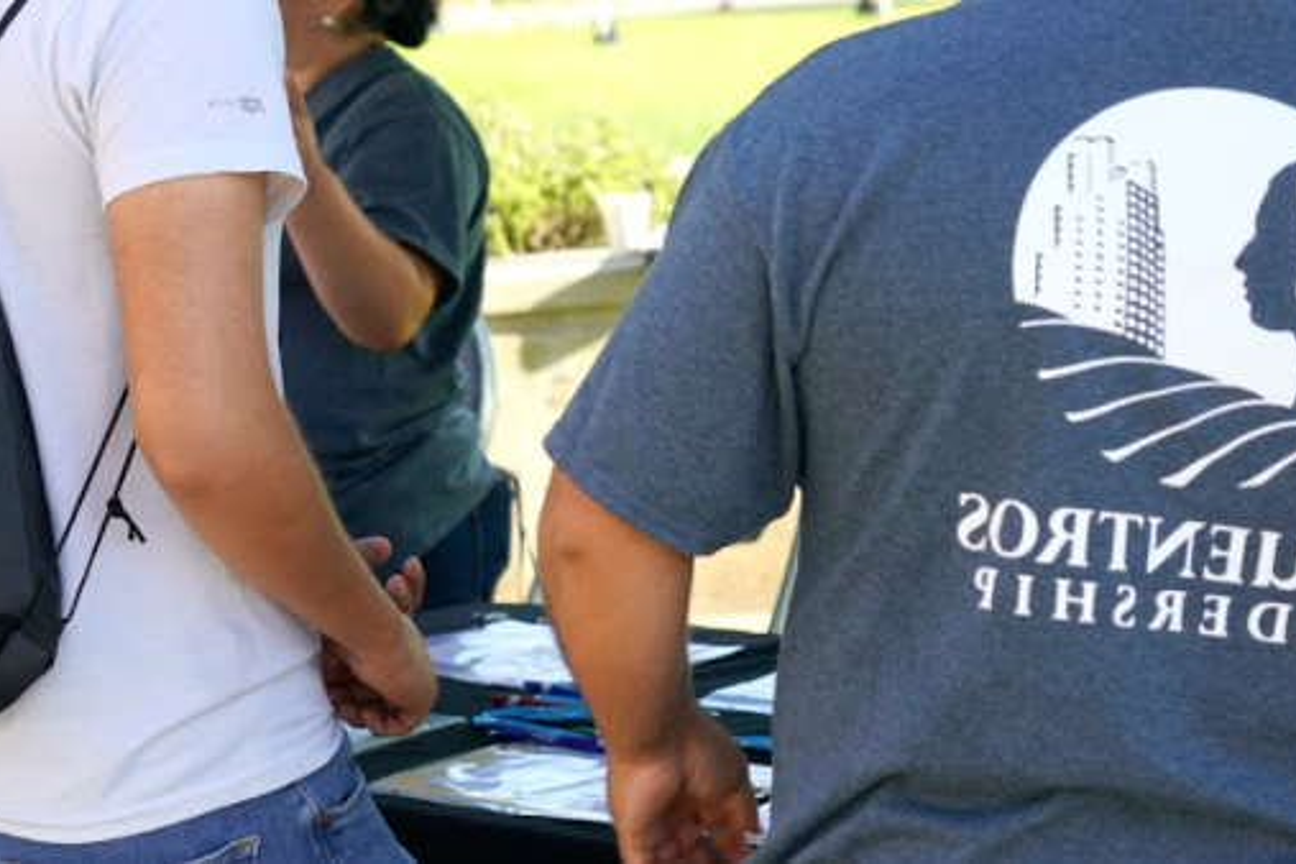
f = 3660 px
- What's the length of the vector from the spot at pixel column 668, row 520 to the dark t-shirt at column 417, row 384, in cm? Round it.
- 141 centimetres.
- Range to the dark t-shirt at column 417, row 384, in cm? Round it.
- 358 centimetres.
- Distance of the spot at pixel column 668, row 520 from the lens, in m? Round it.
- 2.19 metres.
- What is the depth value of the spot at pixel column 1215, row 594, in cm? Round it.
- 211 centimetres.
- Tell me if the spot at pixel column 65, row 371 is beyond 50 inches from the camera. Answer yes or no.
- Yes.
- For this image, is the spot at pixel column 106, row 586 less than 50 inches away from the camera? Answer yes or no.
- No.
